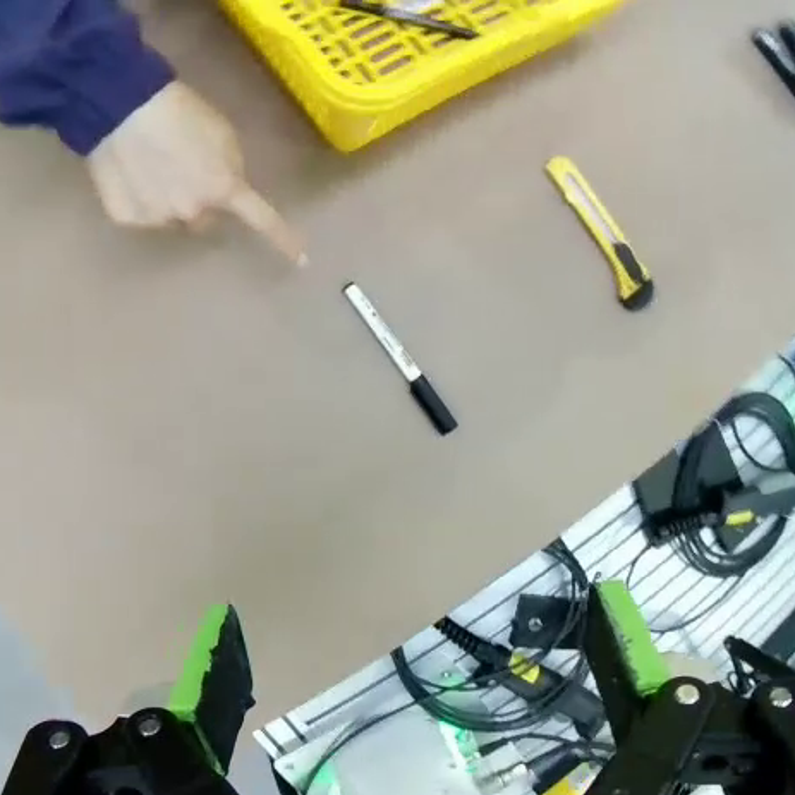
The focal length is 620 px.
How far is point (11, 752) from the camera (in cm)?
129.8
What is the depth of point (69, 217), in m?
0.433
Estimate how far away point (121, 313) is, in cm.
44.5
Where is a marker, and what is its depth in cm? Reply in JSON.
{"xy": [419, 385], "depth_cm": 47.0}
